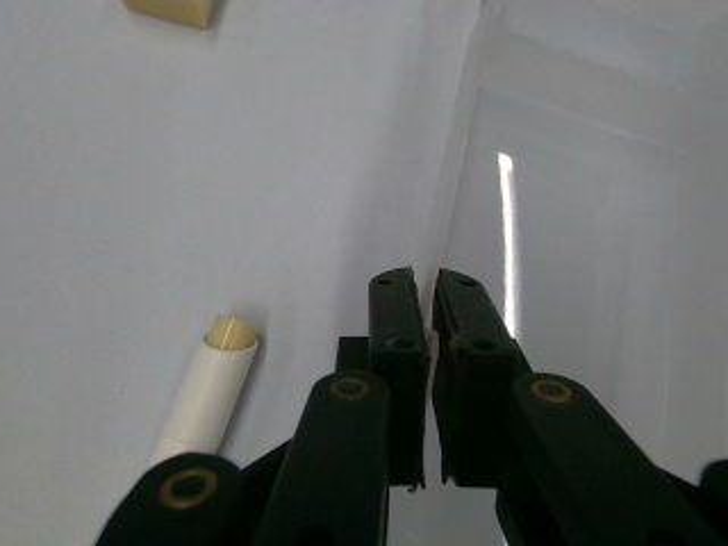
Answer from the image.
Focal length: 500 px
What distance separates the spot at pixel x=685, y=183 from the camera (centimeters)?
12.6
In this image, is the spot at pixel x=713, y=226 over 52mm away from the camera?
Yes.
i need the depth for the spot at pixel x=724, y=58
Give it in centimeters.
14.1
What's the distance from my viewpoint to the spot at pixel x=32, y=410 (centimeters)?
11.5
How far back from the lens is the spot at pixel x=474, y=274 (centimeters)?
11.5
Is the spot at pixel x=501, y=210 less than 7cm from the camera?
No.
